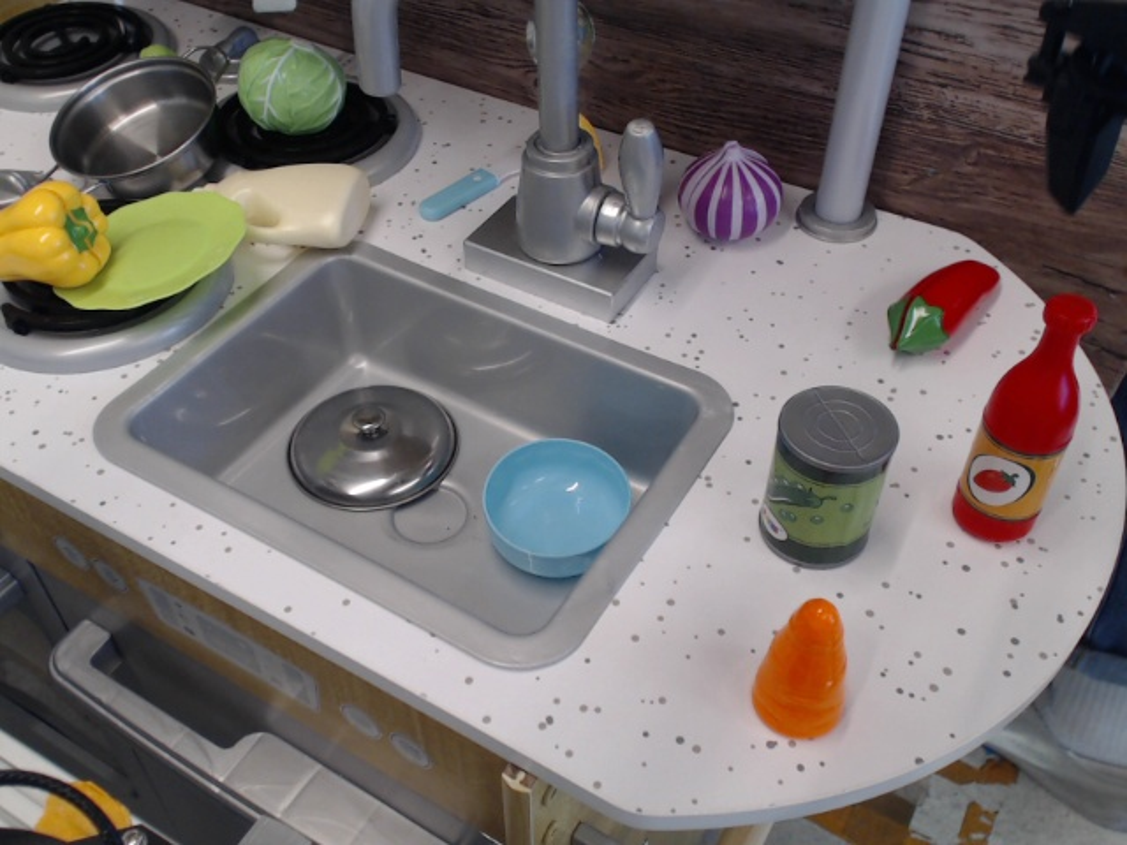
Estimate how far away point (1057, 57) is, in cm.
35.1
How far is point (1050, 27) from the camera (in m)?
0.340
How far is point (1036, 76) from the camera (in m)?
0.357
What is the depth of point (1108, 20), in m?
0.333
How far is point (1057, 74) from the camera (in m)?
0.351
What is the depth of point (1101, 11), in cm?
33.6
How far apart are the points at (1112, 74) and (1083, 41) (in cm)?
2.0
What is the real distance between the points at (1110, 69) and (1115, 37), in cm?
2.0
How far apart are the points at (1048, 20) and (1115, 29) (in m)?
0.020
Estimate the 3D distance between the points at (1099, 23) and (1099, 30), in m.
0.004
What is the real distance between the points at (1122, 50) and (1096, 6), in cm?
2.3
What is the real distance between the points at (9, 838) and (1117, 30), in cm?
38.2
